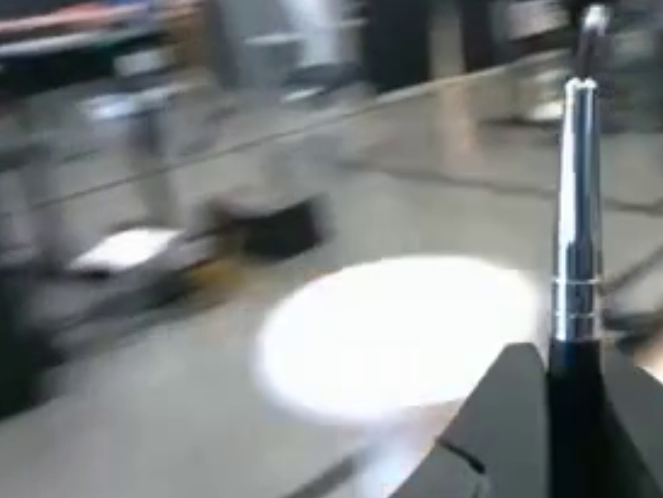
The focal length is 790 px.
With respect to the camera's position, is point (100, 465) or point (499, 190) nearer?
point (100, 465)

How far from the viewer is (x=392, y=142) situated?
4751 millimetres

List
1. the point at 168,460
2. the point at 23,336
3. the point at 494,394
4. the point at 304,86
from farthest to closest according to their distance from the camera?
the point at 304,86, the point at 23,336, the point at 168,460, the point at 494,394

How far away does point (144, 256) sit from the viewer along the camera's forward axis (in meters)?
3.107

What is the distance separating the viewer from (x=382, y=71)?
16.137 ft

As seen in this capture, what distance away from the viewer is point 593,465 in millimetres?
87

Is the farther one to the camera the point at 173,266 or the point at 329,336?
the point at 173,266

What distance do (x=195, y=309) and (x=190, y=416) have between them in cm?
72.6

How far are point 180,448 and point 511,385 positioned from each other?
6.964ft

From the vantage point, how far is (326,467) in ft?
6.232

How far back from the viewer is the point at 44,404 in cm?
249.3

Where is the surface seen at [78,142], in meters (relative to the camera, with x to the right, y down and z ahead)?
(-1.234, -0.541, 4.329)

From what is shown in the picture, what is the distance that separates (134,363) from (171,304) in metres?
0.426

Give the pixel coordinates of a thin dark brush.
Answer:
(571, 195)

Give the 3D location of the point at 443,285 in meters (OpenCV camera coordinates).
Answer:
(0.040, 0.013, 0.280)

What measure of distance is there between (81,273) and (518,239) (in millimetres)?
1612

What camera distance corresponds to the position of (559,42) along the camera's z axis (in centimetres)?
439.9

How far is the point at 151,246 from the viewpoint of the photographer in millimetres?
3200
